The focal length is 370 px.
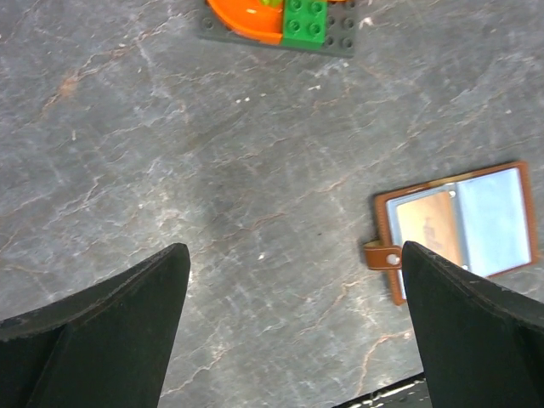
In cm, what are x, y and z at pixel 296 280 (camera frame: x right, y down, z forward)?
(2.2, 6.8, 32.4)

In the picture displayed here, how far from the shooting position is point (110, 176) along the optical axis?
0.30 metres

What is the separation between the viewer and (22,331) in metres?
0.07

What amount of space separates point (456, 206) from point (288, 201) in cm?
15.5

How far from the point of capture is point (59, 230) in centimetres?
29.8

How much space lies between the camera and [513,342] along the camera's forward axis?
6.8 cm

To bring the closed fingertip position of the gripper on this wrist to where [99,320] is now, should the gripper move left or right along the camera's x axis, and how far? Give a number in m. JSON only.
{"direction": "left", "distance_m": 0.048}

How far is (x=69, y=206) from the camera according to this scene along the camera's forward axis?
0.30m

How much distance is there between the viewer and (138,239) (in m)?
0.31

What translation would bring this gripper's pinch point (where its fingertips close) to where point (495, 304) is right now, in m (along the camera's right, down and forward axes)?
(0.042, 0.004, -0.069)

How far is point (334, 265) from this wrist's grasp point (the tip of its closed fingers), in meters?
0.19

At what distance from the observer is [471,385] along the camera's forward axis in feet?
0.28

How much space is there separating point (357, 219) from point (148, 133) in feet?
0.62

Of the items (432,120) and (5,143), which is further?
(432,120)

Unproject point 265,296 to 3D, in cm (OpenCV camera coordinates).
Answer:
(-0.5, 8.1, 32.2)

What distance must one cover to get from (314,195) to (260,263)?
0.07 metres

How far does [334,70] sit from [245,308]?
8.61 inches

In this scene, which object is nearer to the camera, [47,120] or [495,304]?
[495,304]

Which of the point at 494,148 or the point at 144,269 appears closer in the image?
the point at 144,269

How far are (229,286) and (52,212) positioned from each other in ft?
0.49

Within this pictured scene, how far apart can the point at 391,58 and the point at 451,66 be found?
59mm

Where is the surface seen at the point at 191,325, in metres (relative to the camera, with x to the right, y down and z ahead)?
(-0.068, 0.104, 0.318)

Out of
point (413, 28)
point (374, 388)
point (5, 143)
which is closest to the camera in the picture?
point (5, 143)

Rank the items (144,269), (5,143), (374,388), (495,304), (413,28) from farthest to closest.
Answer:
(374,388), (413,28), (5,143), (144,269), (495,304)

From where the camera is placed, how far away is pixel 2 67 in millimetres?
283

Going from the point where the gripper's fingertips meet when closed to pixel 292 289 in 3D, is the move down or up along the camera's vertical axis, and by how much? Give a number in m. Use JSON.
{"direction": "down", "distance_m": 0.056}

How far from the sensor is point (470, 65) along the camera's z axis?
0.32m
